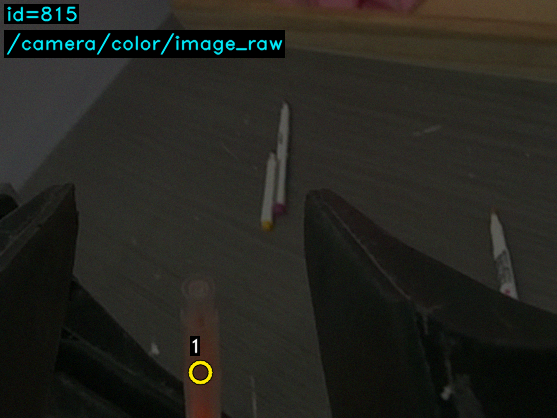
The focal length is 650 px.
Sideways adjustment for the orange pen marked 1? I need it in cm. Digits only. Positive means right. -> +0.3
